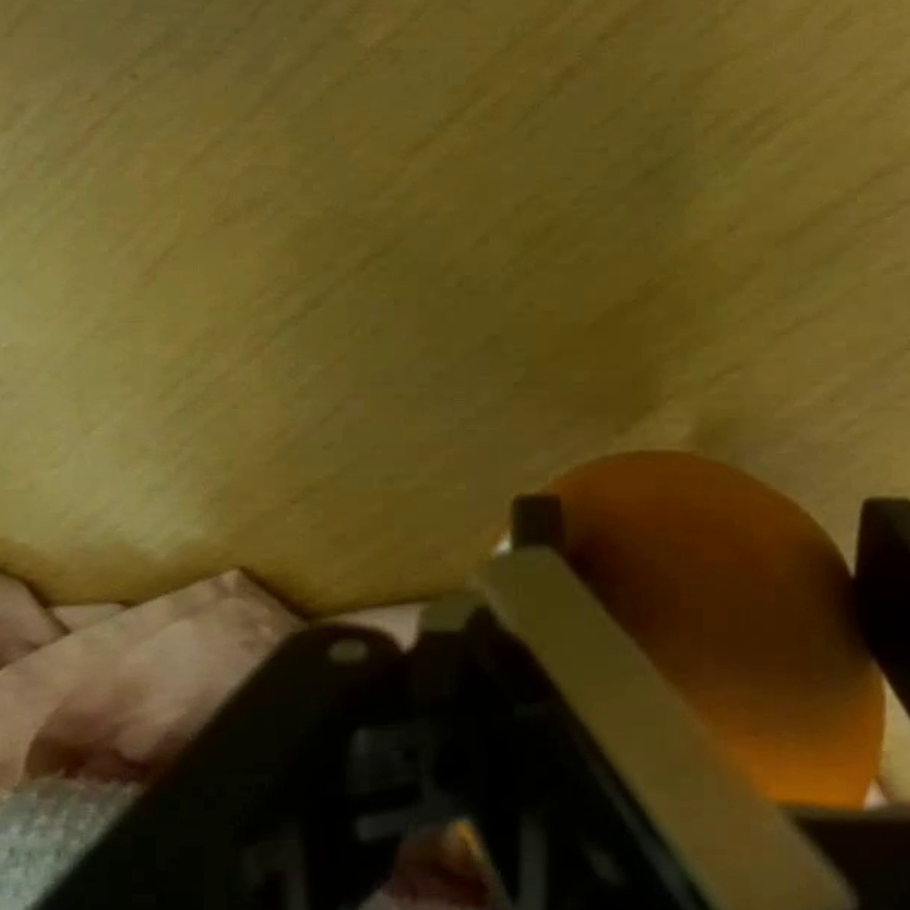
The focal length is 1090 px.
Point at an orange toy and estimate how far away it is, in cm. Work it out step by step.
Pixel: (708, 559)
Edge pixels: (620, 456), (878, 765)
Size in the image = √((878 − 620)² + (765 − 456)²) = 403 px
Physical size ≈ 5.9 cm
Distance from the camera = focal length × physical size ÷ size in the image = 1090 × 5.9 ÷ 403 = 16.0 cm
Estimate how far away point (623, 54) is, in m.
0.21
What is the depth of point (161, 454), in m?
0.26
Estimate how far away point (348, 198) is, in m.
0.23
